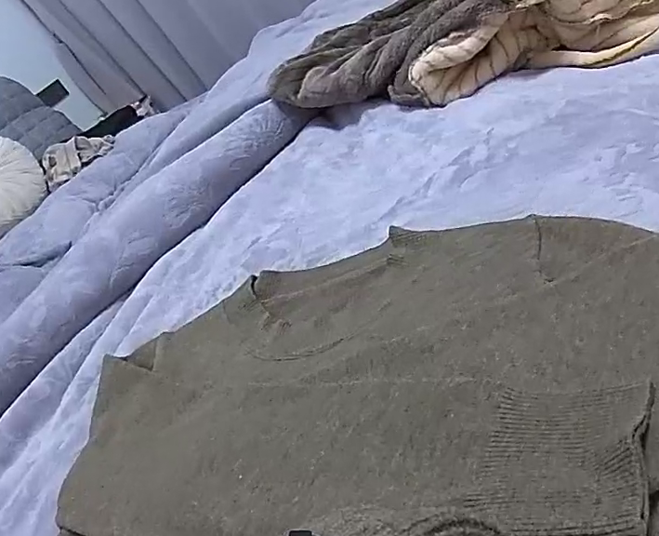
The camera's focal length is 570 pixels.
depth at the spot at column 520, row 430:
243 millimeters
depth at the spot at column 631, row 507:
173 millimeters
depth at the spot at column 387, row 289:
398 millimeters
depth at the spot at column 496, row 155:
437 millimeters
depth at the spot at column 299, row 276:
478 millimeters
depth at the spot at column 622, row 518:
173 millimeters
